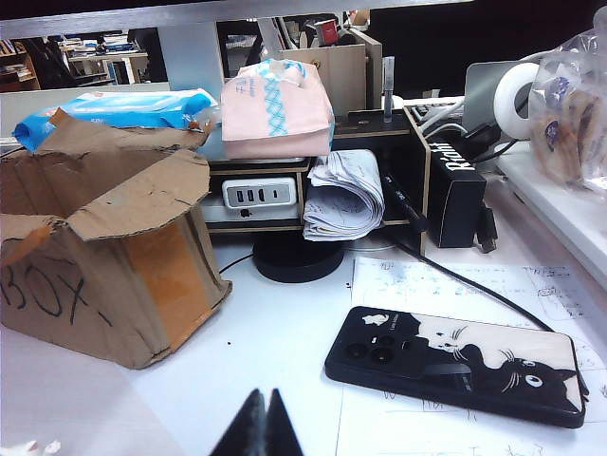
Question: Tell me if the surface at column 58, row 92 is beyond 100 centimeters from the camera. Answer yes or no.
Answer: No.

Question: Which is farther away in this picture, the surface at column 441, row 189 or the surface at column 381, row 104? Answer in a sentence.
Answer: Ranking the surface at column 441, row 189 and the surface at column 381, row 104 by depth, the farther comes out as the surface at column 381, row 104.

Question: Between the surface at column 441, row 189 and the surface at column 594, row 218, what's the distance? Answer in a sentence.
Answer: Between the surface at column 441, row 189 and the surface at column 594, row 218, the distance is 14.2 centimeters.

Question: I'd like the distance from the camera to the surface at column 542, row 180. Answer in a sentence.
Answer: The surface at column 542, row 180 sits 49.1 centimeters from the camera.

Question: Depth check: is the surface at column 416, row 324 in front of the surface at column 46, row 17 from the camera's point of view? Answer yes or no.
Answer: Yes.

